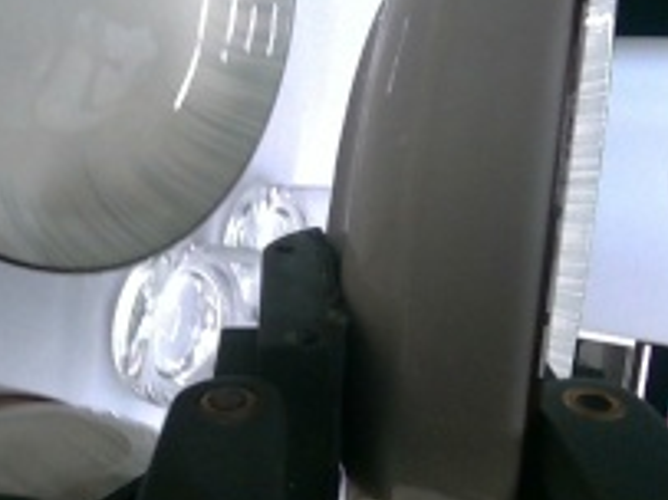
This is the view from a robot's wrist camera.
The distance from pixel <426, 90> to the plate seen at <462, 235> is 0.014 meters.
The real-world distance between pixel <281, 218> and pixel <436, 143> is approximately 0.284 meters.
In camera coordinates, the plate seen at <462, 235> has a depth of 0.068 meters.
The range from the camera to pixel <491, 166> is 0.067 meters.
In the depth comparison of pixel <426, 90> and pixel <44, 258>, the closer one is pixel <426, 90>.
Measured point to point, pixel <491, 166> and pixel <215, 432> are 0.036 meters apart.
